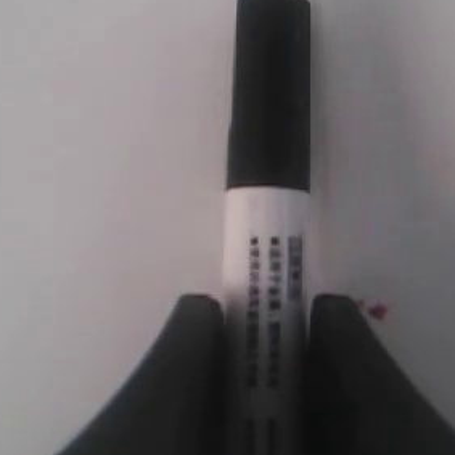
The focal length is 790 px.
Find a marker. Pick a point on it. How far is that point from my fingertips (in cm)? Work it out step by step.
Where the fingertips would meet: at (268, 345), depth ≈ 12.0 cm
Marker: at (267, 158), depth ≈ 11.3 cm
Forward = object depth - fingertip depth = 11.3 - 12.0 = -0.7 cm
Right of the fingertips ≈ 0.0 cm
Down from the fingertips ≈ -2.8 cm
Distance = √(forward² + right² + down²) = √((-0.7)² + 0.0² + (-2.8)²) = 2.9 cm
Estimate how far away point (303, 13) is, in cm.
12.7
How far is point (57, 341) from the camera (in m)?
0.144
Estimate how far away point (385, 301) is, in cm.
14.8
